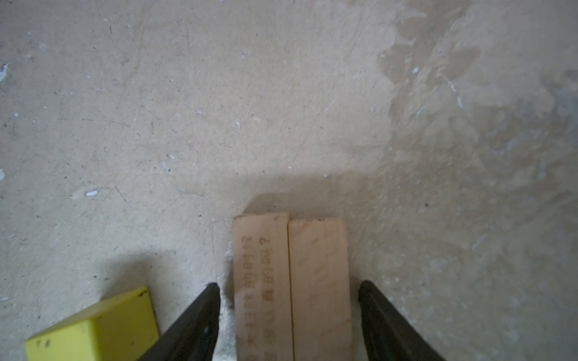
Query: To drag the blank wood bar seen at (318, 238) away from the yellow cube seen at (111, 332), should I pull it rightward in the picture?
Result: yes
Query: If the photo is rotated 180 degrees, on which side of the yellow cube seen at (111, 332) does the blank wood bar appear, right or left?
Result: left
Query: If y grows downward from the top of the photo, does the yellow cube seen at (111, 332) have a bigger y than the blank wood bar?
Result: yes
